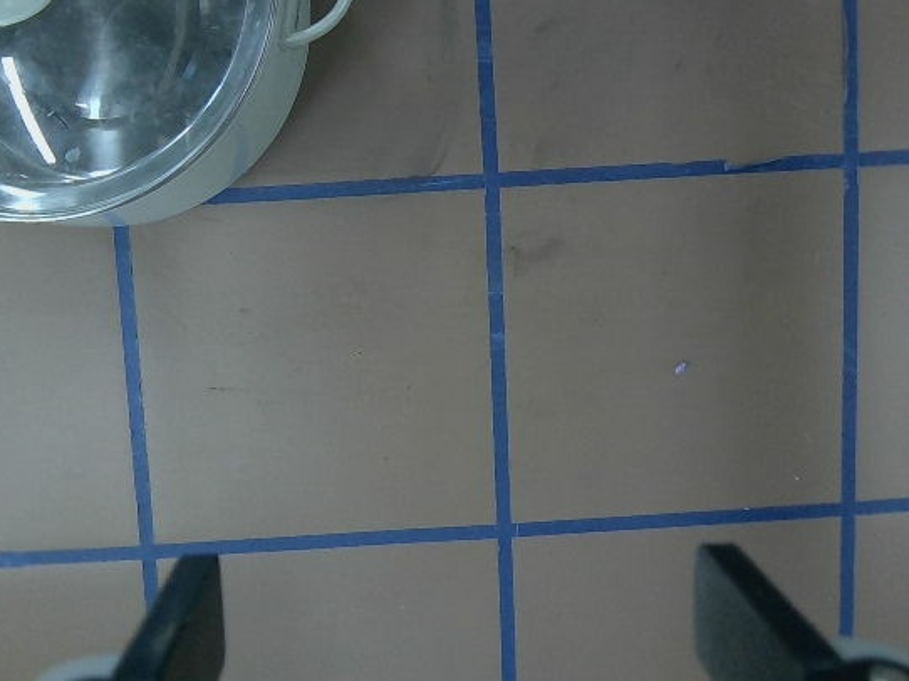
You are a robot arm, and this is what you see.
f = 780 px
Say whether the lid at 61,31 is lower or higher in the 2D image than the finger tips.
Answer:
higher
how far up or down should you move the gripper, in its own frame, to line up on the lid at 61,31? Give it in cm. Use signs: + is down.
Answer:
-17.2
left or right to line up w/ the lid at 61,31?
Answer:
left
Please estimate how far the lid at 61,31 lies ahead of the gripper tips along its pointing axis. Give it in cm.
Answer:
29.8
